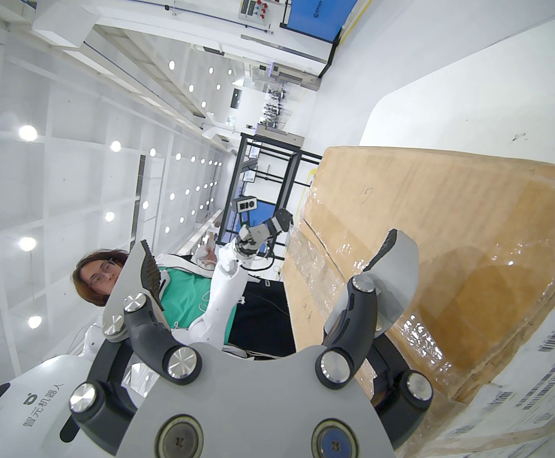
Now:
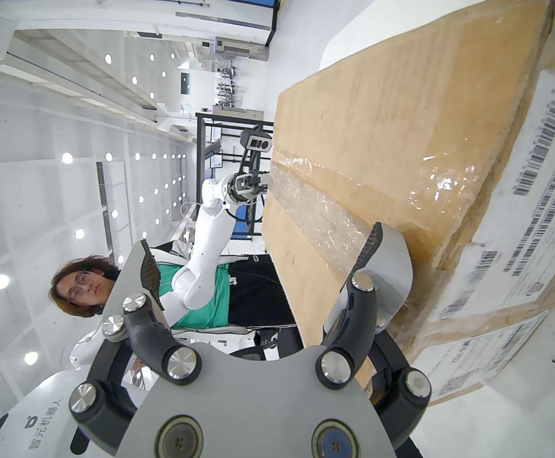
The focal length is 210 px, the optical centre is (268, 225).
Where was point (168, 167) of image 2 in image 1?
[203, 172]
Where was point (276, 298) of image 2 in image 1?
[280, 326]
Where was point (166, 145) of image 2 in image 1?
[206, 151]
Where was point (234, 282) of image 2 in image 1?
[242, 302]
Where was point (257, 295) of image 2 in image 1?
[262, 318]
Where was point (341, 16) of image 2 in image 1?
[395, 61]
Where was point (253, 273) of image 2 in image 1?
[262, 297]
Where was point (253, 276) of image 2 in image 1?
[262, 300]
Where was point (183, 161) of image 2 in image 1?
[218, 169]
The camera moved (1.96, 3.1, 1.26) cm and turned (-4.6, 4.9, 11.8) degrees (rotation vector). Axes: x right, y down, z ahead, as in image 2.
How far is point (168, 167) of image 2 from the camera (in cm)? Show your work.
In image 1: (203, 172)
Lens distortion: small
Corrected for the turn = (203, 172) rotated by (4.6, -4.9, -11.8) degrees = (169, 169)
Parallax in y = 169 − 167 = 2 px, too small to triangulate
Depth by eye ≈ 603.7 cm
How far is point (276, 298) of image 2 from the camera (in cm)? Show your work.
In image 1: (280, 326)
Lens distortion: small
Corrected for the turn = (280, 326) rotated by (4.6, -4.9, -11.8) degrees = (280, 303)
Parallax in y = 303 − 298 = 5 px, too small to triangulate
Depth by eye ≈ 102.6 cm
